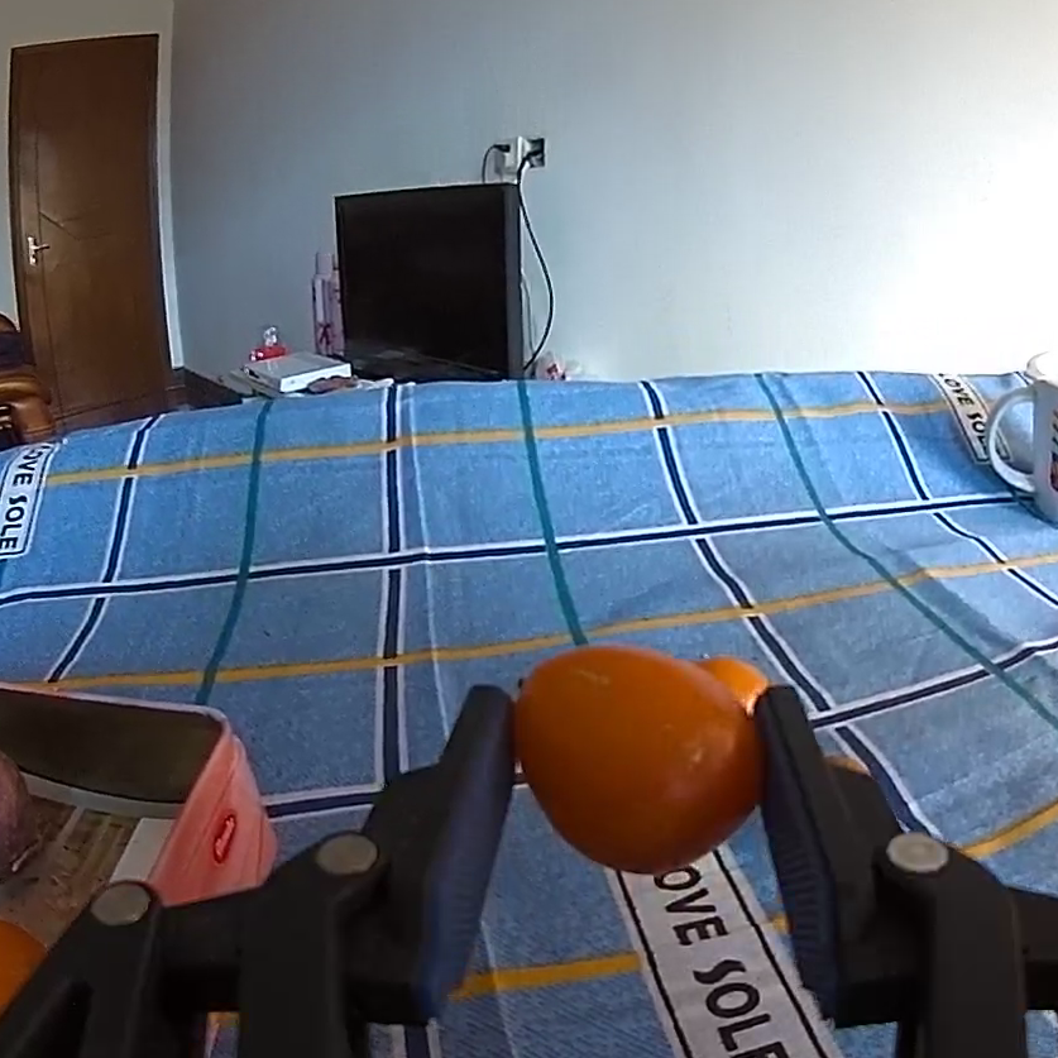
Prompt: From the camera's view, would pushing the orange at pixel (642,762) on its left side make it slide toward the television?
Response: no

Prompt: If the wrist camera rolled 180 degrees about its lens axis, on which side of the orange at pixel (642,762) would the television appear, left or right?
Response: right

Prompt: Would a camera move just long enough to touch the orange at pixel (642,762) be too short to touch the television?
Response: yes

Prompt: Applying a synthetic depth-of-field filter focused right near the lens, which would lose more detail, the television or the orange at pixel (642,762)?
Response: the television

